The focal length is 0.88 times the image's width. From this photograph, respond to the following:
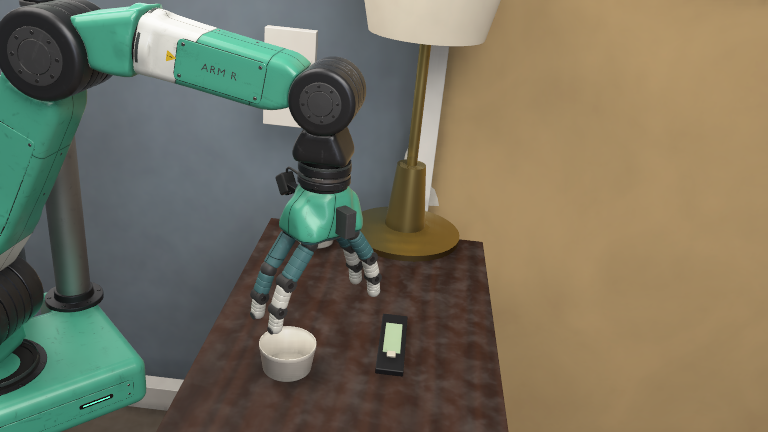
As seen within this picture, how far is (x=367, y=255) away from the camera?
81.6 centimetres

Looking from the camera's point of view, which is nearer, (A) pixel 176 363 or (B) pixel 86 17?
(B) pixel 86 17

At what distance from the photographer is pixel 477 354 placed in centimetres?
128.1

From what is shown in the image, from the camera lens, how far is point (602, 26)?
165.3 cm

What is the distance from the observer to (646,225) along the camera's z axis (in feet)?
6.10

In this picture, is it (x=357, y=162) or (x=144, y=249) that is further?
(x=144, y=249)

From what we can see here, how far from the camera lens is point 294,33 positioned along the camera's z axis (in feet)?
5.52

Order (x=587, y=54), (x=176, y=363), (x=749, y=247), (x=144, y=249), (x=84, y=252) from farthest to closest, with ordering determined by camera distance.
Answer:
(x=176, y=363) > (x=144, y=249) > (x=749, y=247) > (x=587, y=54) > (x=84, y=252)

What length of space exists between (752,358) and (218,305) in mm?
1662

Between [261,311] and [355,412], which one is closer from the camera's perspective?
[261,311]

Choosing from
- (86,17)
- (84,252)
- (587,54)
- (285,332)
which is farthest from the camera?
(587,54)

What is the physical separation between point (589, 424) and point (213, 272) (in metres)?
1.30

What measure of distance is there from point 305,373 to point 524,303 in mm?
983

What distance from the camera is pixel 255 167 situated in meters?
2.04

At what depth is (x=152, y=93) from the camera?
1966 millimetres

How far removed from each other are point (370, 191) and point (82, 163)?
2.904 ft

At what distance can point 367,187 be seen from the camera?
2.04m

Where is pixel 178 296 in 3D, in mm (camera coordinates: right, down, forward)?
(-681, 267, 2248)

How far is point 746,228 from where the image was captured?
1.84m

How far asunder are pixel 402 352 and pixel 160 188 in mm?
1161

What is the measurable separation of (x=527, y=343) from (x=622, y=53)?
2.889 ft

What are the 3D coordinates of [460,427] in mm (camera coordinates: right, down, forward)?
(123, 341, 1096)

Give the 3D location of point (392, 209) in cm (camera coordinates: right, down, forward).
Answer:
(2.1, -1.6, 165.8)
